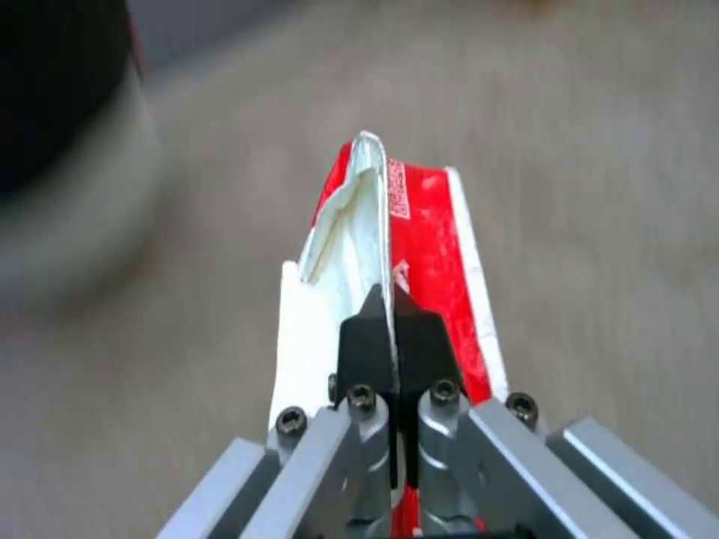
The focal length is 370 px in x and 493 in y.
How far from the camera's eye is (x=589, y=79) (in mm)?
591

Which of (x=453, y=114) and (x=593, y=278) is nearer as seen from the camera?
(x=593, y=278)

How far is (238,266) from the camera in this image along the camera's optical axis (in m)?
0.405

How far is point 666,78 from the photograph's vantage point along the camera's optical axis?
582mm

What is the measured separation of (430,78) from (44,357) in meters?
0.582

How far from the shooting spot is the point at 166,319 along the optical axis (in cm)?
37.0

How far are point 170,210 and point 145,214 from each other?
0.102ft

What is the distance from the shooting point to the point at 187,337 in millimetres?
356

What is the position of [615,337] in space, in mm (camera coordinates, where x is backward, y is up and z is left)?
(-336, -51, -236)

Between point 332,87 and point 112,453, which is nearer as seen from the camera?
point 112,453

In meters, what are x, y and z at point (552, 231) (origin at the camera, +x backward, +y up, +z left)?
(-0.413, 0.028, -0.218)

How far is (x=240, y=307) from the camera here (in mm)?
375

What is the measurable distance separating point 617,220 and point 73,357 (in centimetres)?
58.3

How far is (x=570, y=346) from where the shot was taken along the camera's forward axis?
333 mm

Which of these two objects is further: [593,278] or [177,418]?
[593,278]

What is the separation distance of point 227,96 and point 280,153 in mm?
174

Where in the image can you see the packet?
(427, 239)

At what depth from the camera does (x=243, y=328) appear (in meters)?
0.360
